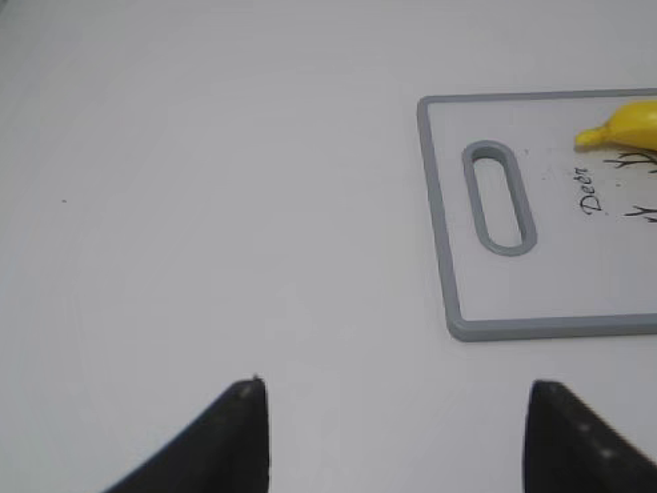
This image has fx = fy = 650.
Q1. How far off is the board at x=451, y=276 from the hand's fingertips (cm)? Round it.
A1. approximately 30 cm

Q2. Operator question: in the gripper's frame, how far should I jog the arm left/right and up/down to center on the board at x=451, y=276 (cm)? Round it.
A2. right 4 cm; down 9 cm

